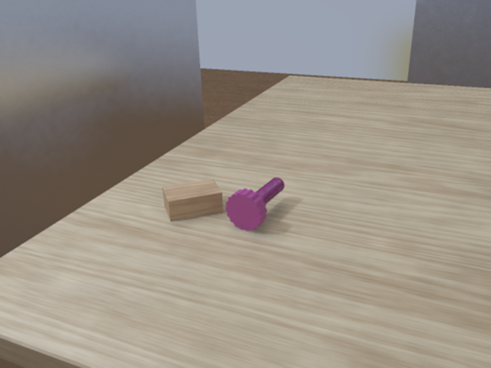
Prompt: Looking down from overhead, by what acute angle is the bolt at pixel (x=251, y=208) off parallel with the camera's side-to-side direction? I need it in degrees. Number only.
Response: 59

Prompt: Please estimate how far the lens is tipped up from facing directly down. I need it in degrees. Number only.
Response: 65

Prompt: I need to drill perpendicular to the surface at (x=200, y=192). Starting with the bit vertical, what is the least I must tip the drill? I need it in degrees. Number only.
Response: 2

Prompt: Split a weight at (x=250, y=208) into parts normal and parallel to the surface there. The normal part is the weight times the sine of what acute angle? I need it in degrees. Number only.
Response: 0

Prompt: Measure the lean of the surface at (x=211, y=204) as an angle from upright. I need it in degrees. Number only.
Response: 0

